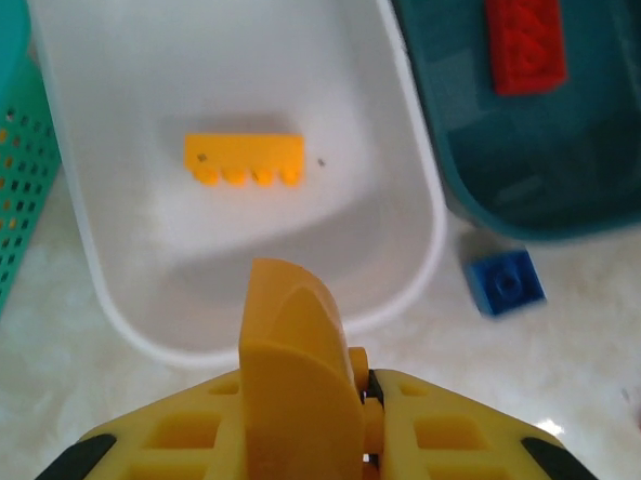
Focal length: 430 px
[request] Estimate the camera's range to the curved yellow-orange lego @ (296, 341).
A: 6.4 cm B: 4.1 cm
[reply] A
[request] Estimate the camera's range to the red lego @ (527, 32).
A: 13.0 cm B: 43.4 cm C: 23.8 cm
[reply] C
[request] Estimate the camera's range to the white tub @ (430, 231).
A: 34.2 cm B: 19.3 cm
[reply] B
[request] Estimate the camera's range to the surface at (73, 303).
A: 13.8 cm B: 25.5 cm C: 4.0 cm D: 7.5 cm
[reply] B
